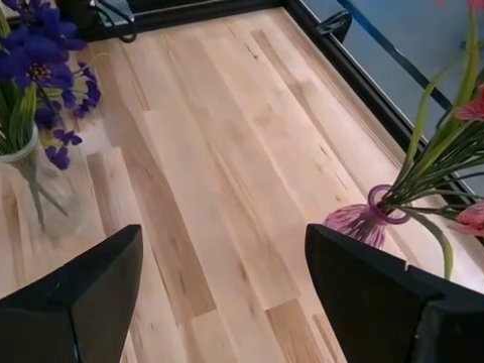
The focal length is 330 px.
Q1. Which way is the pink vase, left or right of the gripper jaws?
A1. right

Q2. Would the gripper still be short of the pink vase after advancing 9.1 cm in the direction it points?
A2. yes

